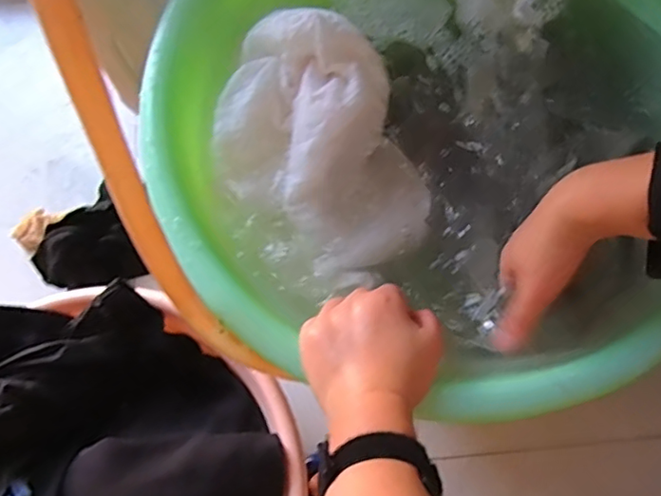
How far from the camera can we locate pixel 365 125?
1.611ft

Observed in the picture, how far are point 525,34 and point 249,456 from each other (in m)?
0.443

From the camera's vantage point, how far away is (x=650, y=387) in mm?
588

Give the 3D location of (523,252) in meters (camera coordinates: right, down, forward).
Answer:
(0.132, 0.003, 0.386)

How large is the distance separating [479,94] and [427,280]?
17.7 cm

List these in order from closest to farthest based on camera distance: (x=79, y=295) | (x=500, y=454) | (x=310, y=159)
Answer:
1. (x=310, y=159)
2. (x=79, y=295)
3. (x=500, y=454)

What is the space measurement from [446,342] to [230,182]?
21.9cm

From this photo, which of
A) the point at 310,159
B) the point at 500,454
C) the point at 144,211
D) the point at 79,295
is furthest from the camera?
the point at 500,454

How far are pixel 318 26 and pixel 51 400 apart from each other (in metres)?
0.371

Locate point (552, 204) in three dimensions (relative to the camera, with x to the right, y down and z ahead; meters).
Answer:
(0.141, -0.028, 0.359)

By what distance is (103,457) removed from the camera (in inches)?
18.58

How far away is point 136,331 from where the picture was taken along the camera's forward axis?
0.524 m

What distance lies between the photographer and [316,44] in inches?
18.75

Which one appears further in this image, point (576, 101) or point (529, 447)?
point (529, 447)

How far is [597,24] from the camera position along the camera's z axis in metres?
0.532

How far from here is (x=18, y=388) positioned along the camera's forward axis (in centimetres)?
48.9

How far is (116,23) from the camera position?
59.5 centimetres

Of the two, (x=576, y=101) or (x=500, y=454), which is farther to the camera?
(x=500, y=454)

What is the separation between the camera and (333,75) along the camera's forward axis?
1.603 ft

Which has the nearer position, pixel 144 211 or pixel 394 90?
pixel 144 211

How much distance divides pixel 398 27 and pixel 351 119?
0.117m

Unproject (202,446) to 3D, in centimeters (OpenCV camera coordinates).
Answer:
(-10.0, 15.8, 47.8)

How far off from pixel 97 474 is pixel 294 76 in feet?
1.155
